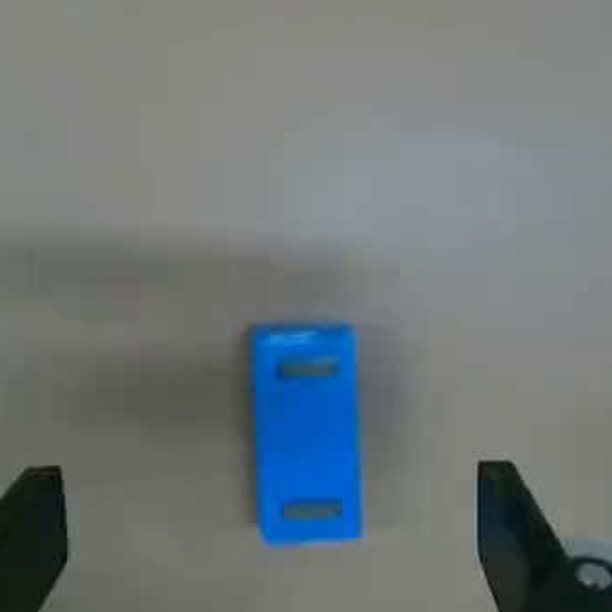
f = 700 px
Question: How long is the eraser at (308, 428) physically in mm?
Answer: 110 millimetres

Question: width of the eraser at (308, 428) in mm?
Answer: 54 millimetres

